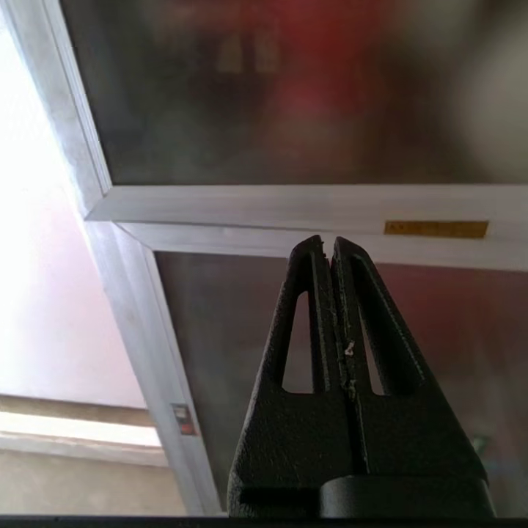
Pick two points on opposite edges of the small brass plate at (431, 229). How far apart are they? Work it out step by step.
Physical span ≈ 8.8 cm
Endpoints: (384, 229), (487, 230)
Apparent span = √((487 − 384)² + (230 − 229)²) = 103 px
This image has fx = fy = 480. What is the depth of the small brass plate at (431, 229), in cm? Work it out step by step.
Depth = focal length × physical span / apparent span = 480 × 8.8 / 103 = 41.0 cm
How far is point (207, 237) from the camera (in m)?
0.47
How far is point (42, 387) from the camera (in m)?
1.10
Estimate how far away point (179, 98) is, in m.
0.38
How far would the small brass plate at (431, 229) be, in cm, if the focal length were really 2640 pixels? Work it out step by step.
Depth = focal length × physical span / apparent span = 2640 × 8.8 / 103 = 225.6 cm
